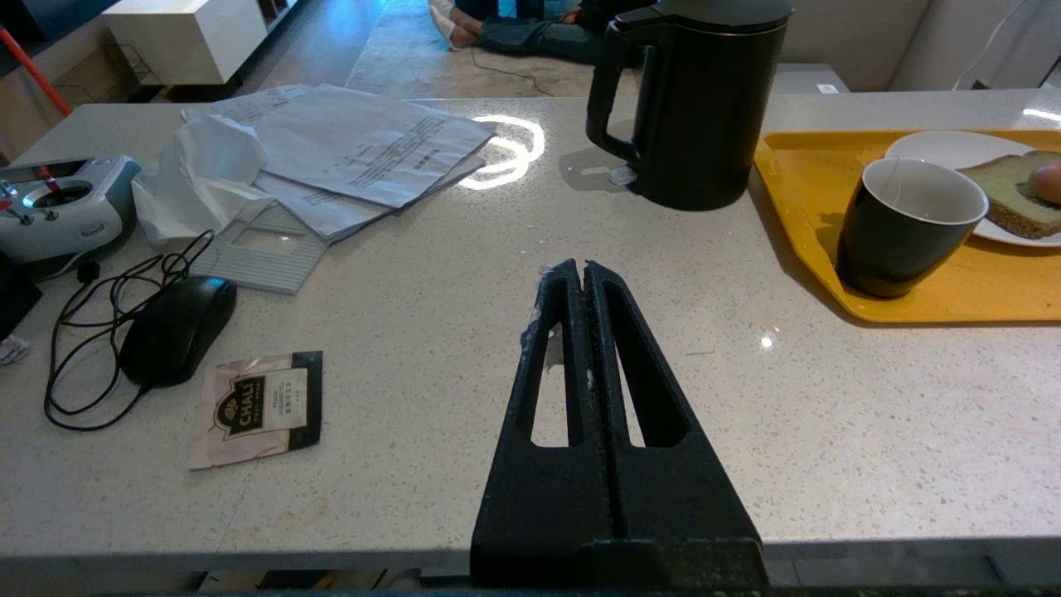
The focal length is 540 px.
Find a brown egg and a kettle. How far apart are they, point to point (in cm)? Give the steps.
Brown egg: pixel (1044, 181), depth ≈ 51.7 cm
Kettle: pixel (709, 40), depth ≈ 45.3 cm
Gap across the image ≈ 36.5 cm
Depth gap = 51.7 - 45.3 = 6.4 cm
Straight-line distance = √(gap across the image² + depth gap²) = √(36.5² + 6.4²) = 37.1 cm
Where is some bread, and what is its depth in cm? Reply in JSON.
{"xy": [1029, 216], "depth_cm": 51.0}
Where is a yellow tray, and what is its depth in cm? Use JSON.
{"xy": [996, 283], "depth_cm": 48.9}
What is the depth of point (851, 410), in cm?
40.4
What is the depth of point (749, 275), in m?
0.50
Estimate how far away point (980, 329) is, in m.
0.45
